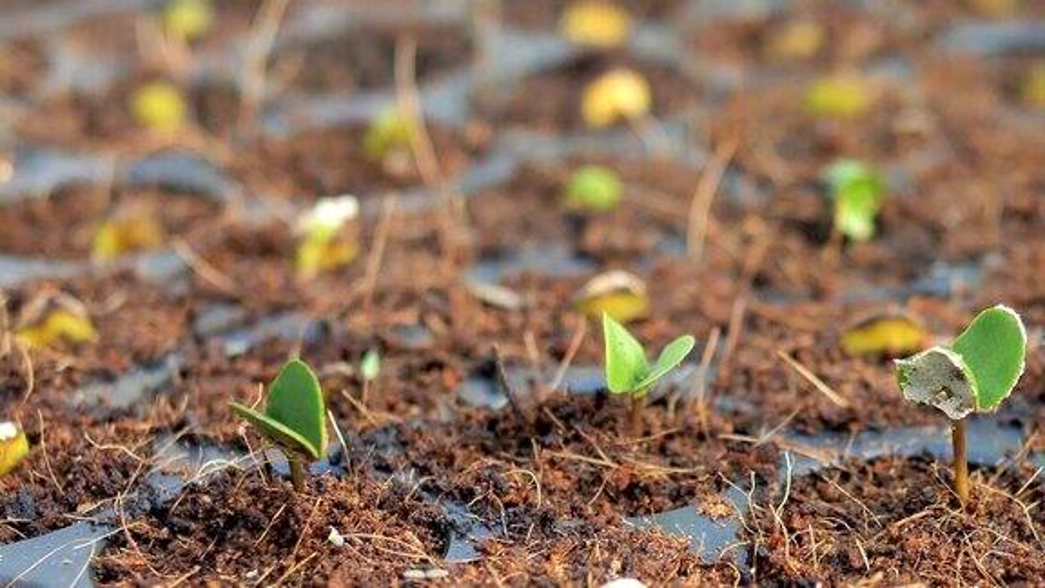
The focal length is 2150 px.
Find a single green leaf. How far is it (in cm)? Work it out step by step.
Pixel: (993, 352)
Edge pixels: (989, 409), (998, 305)
Apparent size = sqrt((998 - 989)^2 + (409 - 305)^2) = 104 px
Physical size: about 1.6 cm
Distance from the camera = focal length * physical size / apparent size = 2150 * 1.6 / 104 = 33.1 cm
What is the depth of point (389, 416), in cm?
37.3
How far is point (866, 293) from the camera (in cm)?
43.9
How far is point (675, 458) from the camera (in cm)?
36.0
